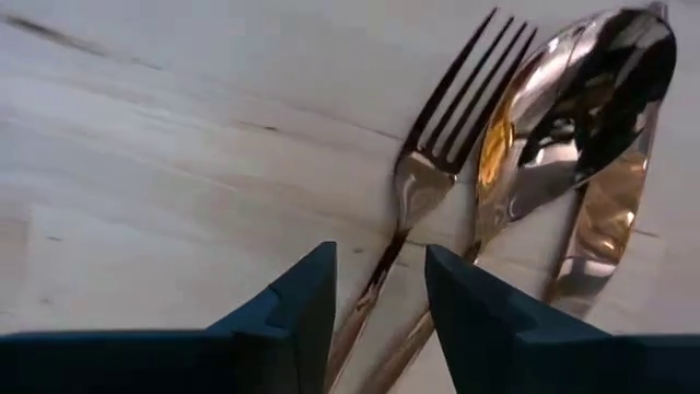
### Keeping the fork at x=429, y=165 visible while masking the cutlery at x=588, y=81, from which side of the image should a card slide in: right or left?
right

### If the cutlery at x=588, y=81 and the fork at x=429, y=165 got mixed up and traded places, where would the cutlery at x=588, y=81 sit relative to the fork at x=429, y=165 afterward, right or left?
left

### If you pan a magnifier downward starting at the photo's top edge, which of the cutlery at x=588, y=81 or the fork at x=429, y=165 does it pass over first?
the cutlery

